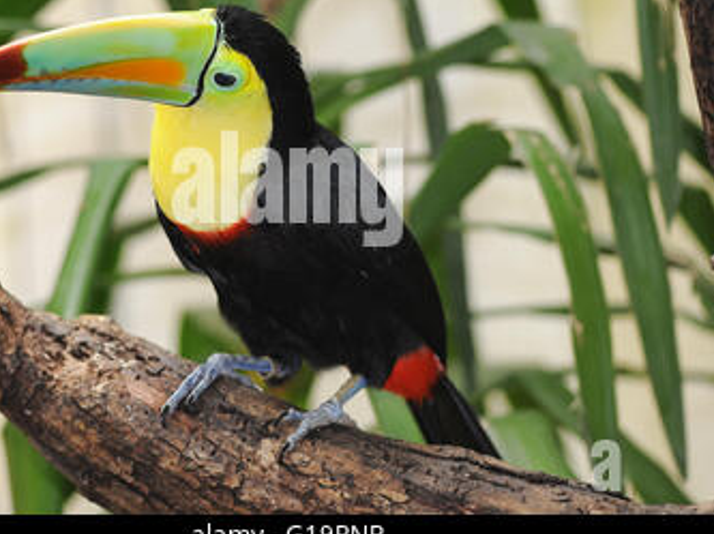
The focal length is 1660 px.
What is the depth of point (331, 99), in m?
1.065
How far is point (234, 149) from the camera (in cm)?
80.0
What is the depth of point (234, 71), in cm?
79.4
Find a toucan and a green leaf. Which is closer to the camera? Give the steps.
Toucan: at (260, 206), depth ≈ 82.1 cm
Green leaf: at (625, 219), depth ≈ 96.6 cm
Compare the depths: 82.1 < 96.6
Closer: toucan
